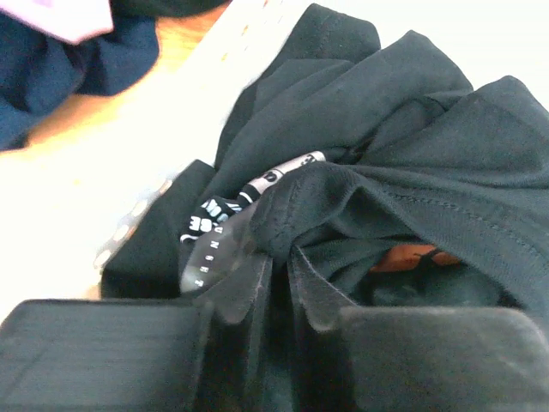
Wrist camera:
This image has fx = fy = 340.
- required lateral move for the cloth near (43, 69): left
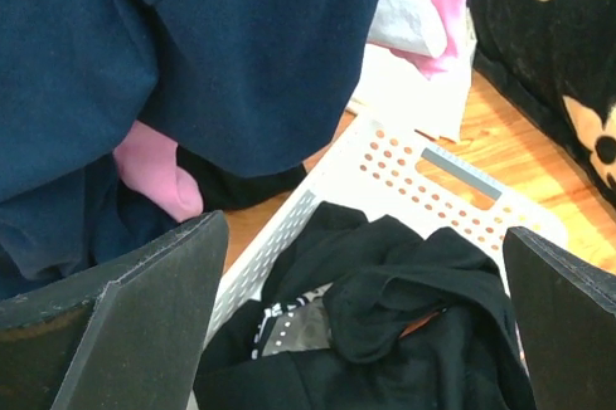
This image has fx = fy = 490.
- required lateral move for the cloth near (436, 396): right
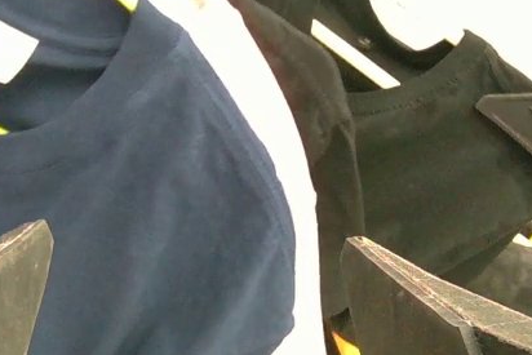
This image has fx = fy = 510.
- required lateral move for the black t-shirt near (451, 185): right
